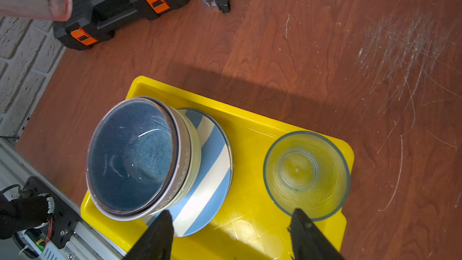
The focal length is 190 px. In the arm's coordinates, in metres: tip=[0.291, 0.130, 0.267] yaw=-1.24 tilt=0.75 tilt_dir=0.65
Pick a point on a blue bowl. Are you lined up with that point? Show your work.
Blue bowl: at (130, 154)
Where the gripper would land if it went straight down: (270, 176)
Gap right in the image ≈ -0.213 m
Gap up in the image ≈ 0.037 m
Image right, in the arm's axes = (cos(yaw), sin(yaw)) = (cos(-1.24), sin(-1.24)) = (0.325, -0.946)
Image up, in the arm's axes = (-sin(yaw), cos(yaw)) = (0.946, 0.325)
Move = gap right × image right + gap up × image up = -0.213 × (0.325, -0.946) + 0.037 × (0.946, 0.325) = (-0.034, 0.214) m
Goal = tip + move = (0.291, 0.130) + (-0.034, 0.214) = (0.257, 0.344) m
Distance to move = √((-0.034)² + 0.214²) = 0.217 m
Lined up (within 0.02 m)? 0.217 ≥ 0.02, so no
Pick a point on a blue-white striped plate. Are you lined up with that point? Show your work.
Blue-white striped plate: at (213, 157)
Where the gripper would land if it went straight down: (270, 176)
Gap right in the image ≈ -0.092 m
Gap up in the image ≈ 0.033 m
Image right, in the arm's axes = (cos(yaw), sin(yaw)) = (cos(-1.24), sin(-1.24)) = (0.325, -0.946)
Image up, in the arm's axes = (-sin(yaw), cos(yaw)) = (0.946, 0.325)
Move = gap right × image right + gap up × image up = -0.092 × (0.325, -0.946) + 0.033 × (0.946, 0.325) = (0.001, 0.098) m
Goal = tip + move = (0.291, 0.130) + (0.001, 0.098) = (0.292, 0.228) m
Distance to move = √(0.001² + 0.098²) = 0.098 m
Lined up (within 0.02 m)? 0.098 ≥ 0.02, so no
